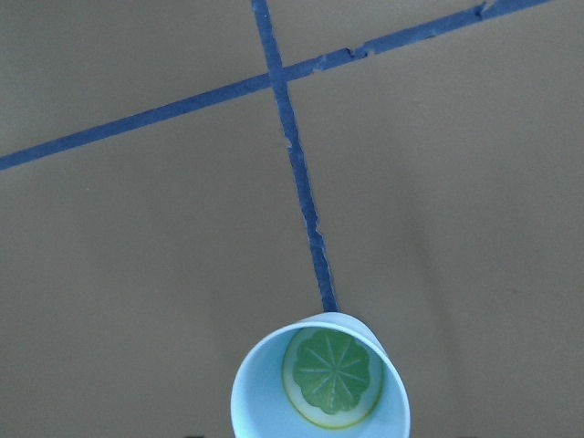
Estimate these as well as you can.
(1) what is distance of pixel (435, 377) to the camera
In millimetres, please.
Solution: around 253 millimetres
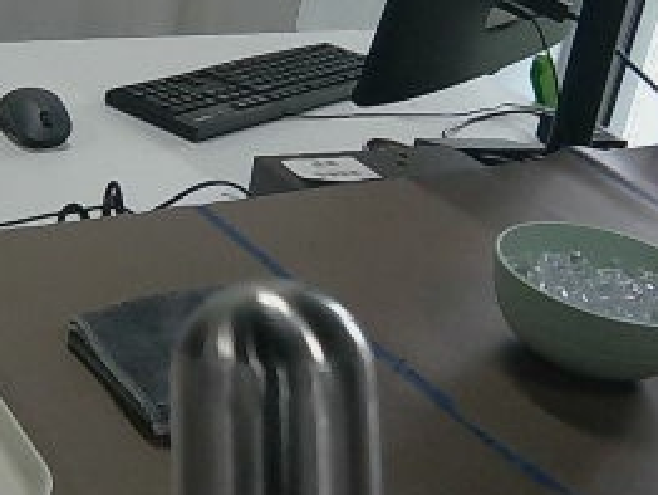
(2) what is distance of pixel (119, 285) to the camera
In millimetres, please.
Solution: around 708 millimetres
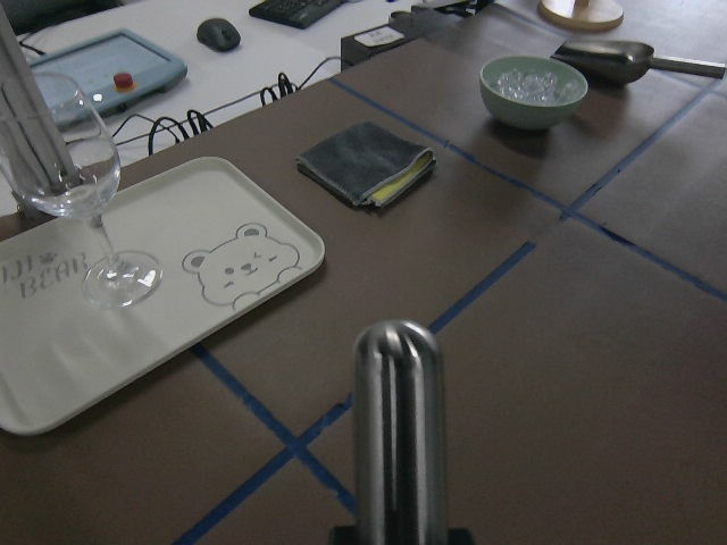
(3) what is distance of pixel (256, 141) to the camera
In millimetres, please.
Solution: around 653 millimetres
